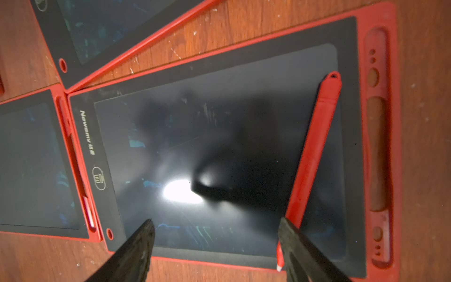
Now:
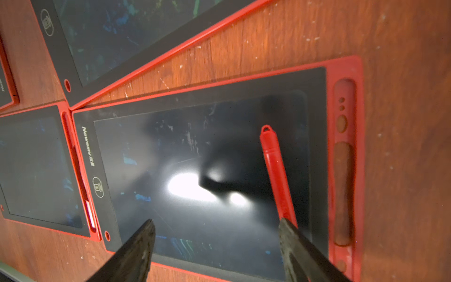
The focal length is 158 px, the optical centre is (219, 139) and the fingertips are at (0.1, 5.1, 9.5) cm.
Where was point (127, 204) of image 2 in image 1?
[133, 195]
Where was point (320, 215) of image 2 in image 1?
[355, 180]
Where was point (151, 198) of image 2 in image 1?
[161, 184]
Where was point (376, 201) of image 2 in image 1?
[412, 157]
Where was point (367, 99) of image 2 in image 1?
[399, 48]
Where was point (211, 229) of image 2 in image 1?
[232, 211]
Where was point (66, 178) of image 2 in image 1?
[61, 172]
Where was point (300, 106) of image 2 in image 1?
[328, 62]
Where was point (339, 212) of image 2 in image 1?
[373, 174]
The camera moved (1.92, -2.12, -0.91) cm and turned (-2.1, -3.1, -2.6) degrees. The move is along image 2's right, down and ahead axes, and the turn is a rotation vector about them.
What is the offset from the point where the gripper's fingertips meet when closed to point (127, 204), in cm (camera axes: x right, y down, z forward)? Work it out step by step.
Match in image 1: (133, 195)
Lens distortion: small
Without the rotation = (133, 195) rotated by (2.1, 3.1, 2.6) degrees = (142, 184)
Parallax in y = 184 - 204 = -20 px
Pixels from centre = 184 - 139 = 45 px
Depth = (focal length * move down - pixels from centre * move ahead) / parallax = (158 * (-2.12) - 45 * (-0.91)) / (-20) = (-334.96 - (-40.95)) / (-20) = -294.01 / (-20) = 14.7 cm
Right of the camera ~ -8.6 cm
Down from the camera ~ 5.7 cm
Offset = (right, down, depth) - fingertips = (-8.6, 5.7, 14.7) - (0.1, 5.1, 9.5) = (-8.7, 0.6, 5.2) cm
Would closing now pinch that exact spot? no
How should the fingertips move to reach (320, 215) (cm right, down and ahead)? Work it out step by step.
Match in image 1: (355, 180)
Lens distortion: small
Without the rotation = (355, 180) rotated by (2.1, 3.1, 2.6) degrees = (367, 182)
Parallax in x = 367 - 320 = 47 px
Pixels from centre = 367 - 219 = 148 px
Depth = (focal length * move right - pixels from centre * move ahead) / parallax = (158 * 1.92 - 148 * (-0.91)) / 47 = (303.36 - (-134.68)) / 47 = 438.04 / 47 = 9.3 cm
Right of the camera ~ 6.0 cm
Down from the camera ~ 4.2 cm
Offset = (right, down, depth) - fingertips = (6.0, 4.2, 9.3) - (0.1, 5.1, 9.5) = (5.9, -0.9, -0.2) cm
Would closing now pinch that exact spot? no
